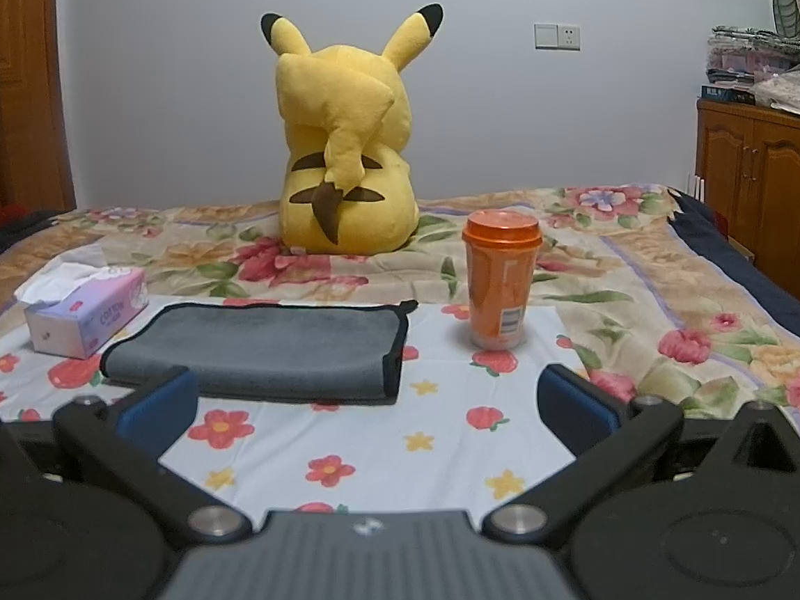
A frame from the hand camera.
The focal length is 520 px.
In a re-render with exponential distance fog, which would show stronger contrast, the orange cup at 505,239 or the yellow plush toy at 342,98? the orange cup
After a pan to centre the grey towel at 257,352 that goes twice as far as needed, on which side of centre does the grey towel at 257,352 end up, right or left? right
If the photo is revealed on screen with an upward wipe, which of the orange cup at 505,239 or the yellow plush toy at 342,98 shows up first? the orange cup
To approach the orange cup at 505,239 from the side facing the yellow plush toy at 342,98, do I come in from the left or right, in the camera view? left
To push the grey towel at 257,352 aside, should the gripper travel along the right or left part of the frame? left
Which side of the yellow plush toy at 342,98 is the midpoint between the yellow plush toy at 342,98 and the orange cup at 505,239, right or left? right
